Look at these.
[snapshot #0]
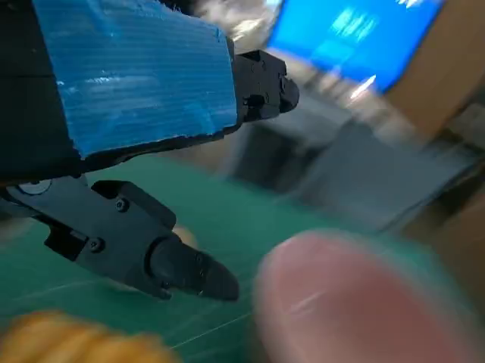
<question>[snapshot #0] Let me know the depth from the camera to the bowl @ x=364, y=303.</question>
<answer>31.4 centimetres.</answer>
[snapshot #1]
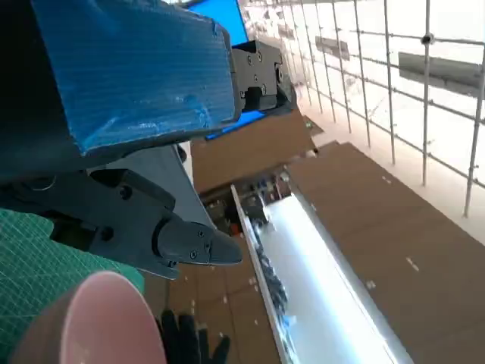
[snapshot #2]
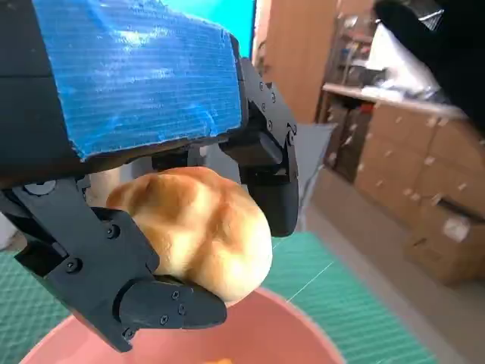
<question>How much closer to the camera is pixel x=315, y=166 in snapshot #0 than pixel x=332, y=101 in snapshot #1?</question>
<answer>345.1 centimetres.</answer>
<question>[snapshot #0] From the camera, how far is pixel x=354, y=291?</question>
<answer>31.8 centimetres.</answer>
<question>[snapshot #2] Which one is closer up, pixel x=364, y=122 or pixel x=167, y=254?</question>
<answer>Pixel x=167, y=254.</answer>
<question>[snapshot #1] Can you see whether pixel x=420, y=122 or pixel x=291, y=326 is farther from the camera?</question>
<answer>Pixel x=420, y=122.</answer>
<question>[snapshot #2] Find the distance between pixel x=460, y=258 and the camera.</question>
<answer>155.0 centimetres.</answer>
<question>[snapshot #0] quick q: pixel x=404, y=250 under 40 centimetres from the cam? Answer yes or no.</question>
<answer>No.</answer>
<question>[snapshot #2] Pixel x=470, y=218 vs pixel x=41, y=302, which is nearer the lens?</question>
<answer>Pixel x=41, y=302.</answer>
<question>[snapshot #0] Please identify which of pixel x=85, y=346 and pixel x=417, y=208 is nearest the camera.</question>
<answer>Pixel x=85, y=346.</answer>
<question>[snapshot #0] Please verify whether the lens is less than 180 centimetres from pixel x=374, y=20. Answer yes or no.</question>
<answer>Yes.</answer>
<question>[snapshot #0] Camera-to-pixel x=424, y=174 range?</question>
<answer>104.5 centimetres.</answer>
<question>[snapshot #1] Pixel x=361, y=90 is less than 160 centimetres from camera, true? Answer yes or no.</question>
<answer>No.</answer>
